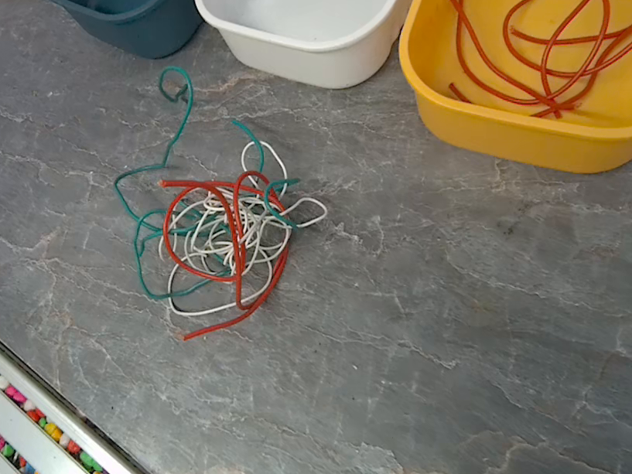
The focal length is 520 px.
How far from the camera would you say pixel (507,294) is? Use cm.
About 33.6 centimeters

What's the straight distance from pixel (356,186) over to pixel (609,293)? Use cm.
About 16.3 centimeters

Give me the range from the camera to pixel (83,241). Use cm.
About 41.1 centimeters

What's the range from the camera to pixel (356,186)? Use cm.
About 38.1 centimeters

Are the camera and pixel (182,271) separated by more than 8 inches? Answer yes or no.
Yes

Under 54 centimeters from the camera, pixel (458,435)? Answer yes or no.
Yes

